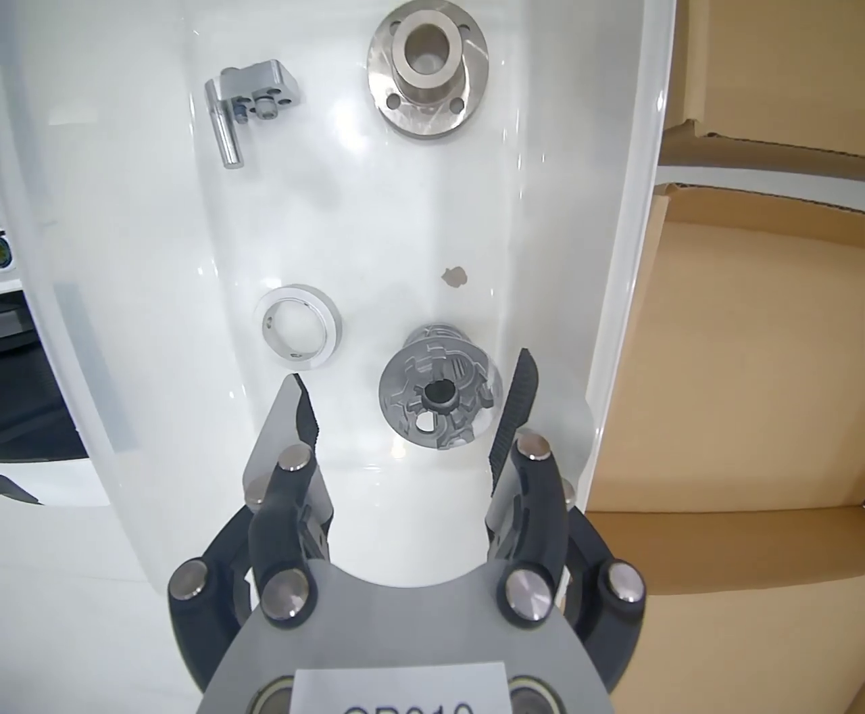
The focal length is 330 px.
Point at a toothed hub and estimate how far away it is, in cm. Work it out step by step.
Pixel: (439, 406)
Endpoints: (395, 355), (487, 428)
Size in the image = √((487 - 395)² + (428 - 355)²) = 117 px
Physical size ≈ 5.9 cm
Depth = focal length · physical size / size in the image = 330 · 5.9 / 117 = 16.6 cm
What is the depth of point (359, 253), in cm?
18.9
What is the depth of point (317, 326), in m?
0.203
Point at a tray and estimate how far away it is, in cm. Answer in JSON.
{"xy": [628, 203], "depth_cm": 9.4}
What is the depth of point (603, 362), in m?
0.111
